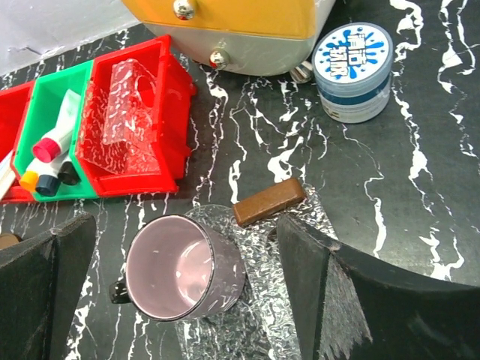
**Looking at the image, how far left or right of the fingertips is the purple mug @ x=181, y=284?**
left 1.2 cm

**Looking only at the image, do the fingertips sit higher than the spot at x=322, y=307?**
yes

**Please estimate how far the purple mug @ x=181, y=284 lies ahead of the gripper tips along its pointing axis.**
about 5.7 cm

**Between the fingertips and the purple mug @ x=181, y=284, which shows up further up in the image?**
the fingertips

